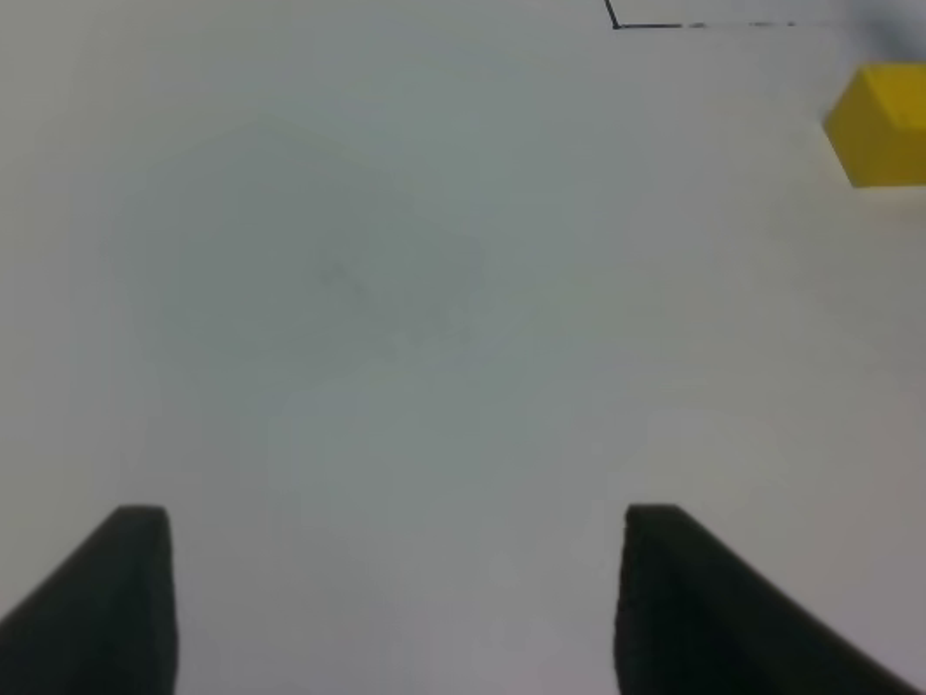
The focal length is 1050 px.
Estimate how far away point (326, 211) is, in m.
0.455
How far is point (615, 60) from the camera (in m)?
0.528
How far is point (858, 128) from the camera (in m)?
0.485
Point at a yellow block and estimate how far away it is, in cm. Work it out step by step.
Position in the image: (878, 121)
Edges: (875, 65), (875, 185)
Size in pixels = 185 − 65 = 120 px
Physical size ≈ 5.3 cm
Distance = focal length × physical size ÷ size in pixels = 1050 × 5.3 ÷ 120 = 46.4 cm
